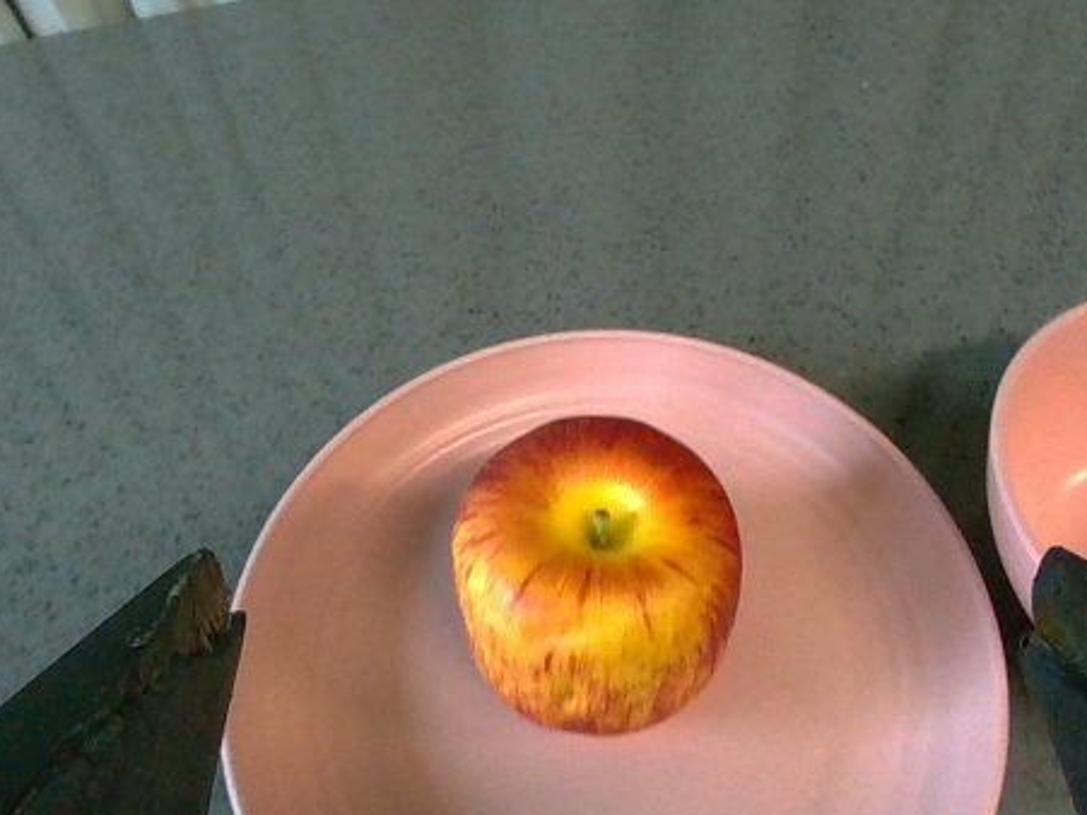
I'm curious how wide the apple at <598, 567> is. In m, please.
0.064 m

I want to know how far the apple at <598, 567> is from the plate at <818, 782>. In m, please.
0.086 m

